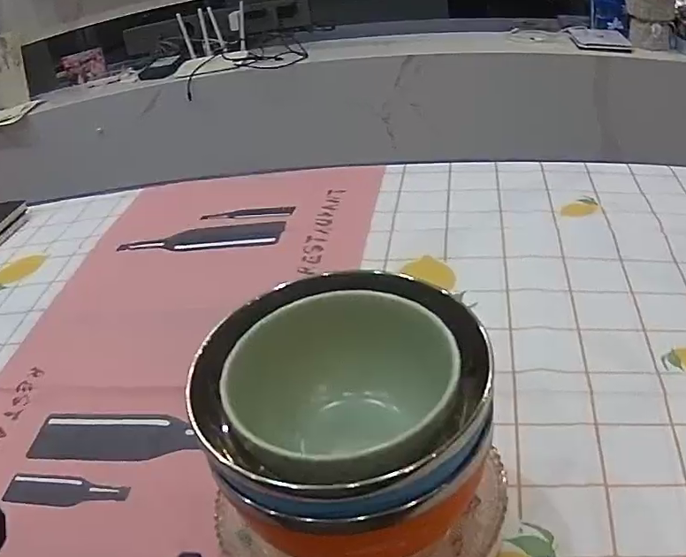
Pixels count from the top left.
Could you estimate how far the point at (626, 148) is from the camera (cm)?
Roughly 162.9cm from the viewpoint.

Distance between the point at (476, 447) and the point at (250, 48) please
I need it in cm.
Straight line: 178.4cm.

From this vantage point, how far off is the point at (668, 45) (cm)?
I'd estimate 154.6cm.

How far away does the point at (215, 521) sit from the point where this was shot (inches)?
Close to 13.6in.

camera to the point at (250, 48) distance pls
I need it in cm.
I'd say 184.1cm.

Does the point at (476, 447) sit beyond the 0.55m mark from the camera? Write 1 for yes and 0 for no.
0

